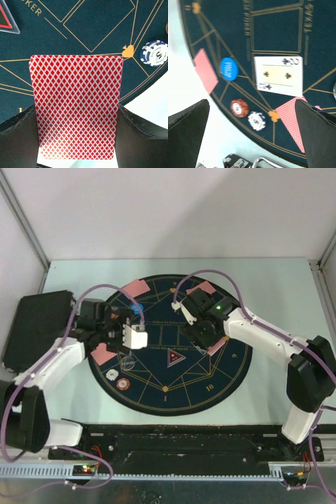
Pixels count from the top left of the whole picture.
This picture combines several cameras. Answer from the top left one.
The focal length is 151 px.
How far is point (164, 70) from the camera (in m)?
0.279
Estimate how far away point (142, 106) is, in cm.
31.8
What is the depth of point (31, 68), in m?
0.103
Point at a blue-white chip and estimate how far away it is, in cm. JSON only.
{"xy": [155, 53], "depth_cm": 24.1}
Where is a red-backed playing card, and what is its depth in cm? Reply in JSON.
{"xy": [76, 87], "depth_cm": 10.7}
